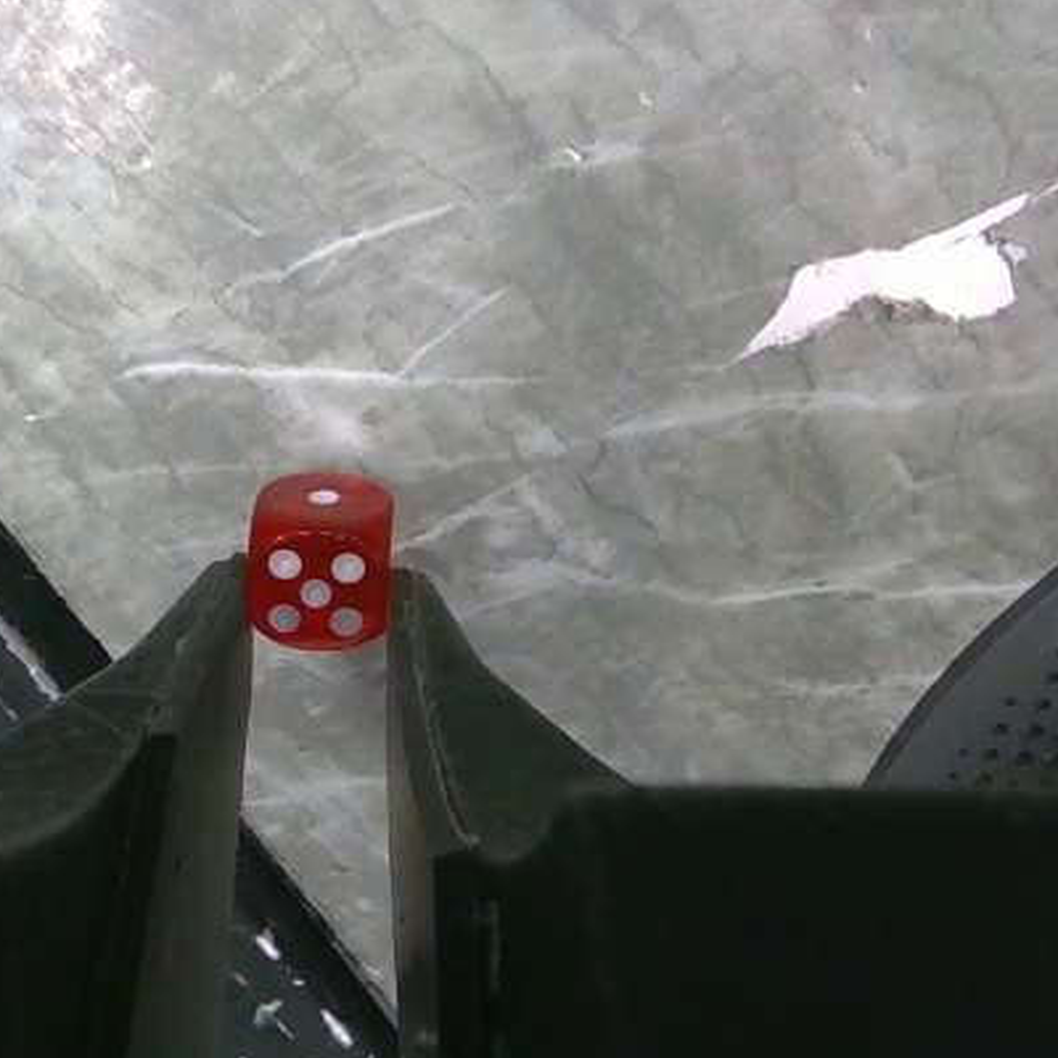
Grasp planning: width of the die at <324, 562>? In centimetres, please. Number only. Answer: 1.8
